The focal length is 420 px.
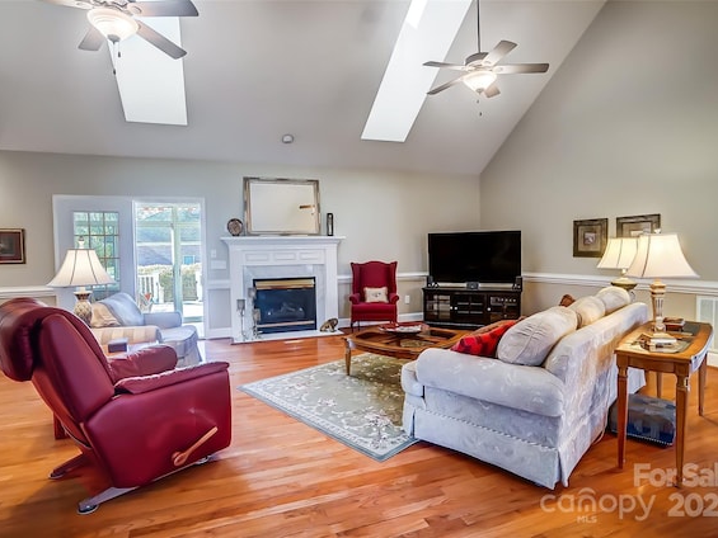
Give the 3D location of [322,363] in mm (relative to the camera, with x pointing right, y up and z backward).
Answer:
(-421, -1083, -4819)

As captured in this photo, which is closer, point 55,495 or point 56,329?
point 56,329

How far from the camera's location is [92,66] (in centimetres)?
464

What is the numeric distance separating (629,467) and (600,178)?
410 cm

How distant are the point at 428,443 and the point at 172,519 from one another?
160 centimetres

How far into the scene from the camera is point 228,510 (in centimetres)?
217

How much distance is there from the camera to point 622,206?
5227 mm

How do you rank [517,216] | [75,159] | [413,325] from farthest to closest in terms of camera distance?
[517,216], [75,159], [413,325]

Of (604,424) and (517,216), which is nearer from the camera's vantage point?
(604,424)

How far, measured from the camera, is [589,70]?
5.50 metres

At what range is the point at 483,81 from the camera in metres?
4.15

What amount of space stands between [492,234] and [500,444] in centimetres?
463

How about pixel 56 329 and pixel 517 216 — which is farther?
pixel 517 216

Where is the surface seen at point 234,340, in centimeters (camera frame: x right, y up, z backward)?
(-178, -103, -603)

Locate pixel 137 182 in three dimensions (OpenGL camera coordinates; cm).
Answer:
(-306, 121, -584)

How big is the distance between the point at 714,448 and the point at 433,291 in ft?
14.2

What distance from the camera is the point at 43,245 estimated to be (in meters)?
5.51

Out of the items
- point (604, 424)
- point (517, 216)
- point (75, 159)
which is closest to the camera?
point (604, 424)

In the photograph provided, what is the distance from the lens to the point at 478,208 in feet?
25.6

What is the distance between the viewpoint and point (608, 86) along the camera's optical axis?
5.31 meters

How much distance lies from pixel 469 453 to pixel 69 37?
5.35 m

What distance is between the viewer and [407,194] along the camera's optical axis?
7.28 meters

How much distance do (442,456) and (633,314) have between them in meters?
1.81
